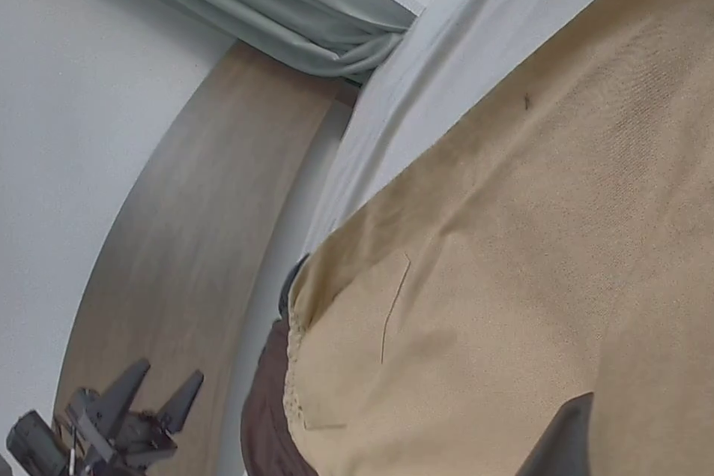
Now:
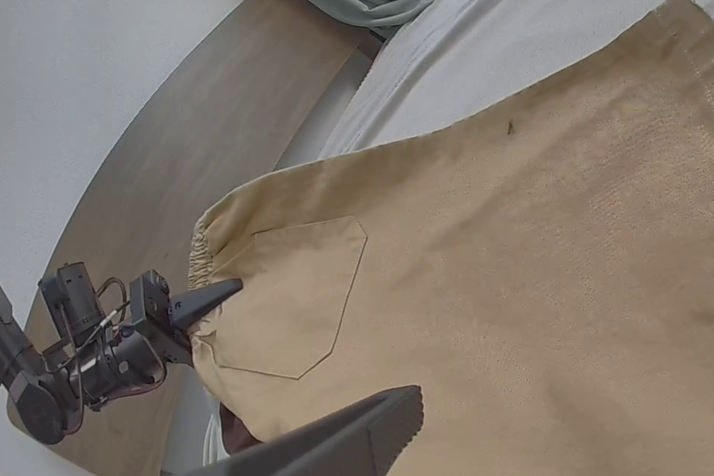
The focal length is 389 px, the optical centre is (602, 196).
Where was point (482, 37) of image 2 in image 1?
[458, 72]
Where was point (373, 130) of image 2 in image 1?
[359, 192]
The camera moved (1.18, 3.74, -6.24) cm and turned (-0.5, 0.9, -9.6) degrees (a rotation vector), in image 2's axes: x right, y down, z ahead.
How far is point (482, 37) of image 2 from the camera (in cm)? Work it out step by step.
Same point in image 1: (458, 72)
Lens distortion: too large to triangulate
Estimated depth ≈ 46.6 cm
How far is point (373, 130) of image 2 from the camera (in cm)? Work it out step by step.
Same point in image 1: (359, 192)
Lens distortion: too large to triangulate
Estimated depth ≈ 58.2 cm
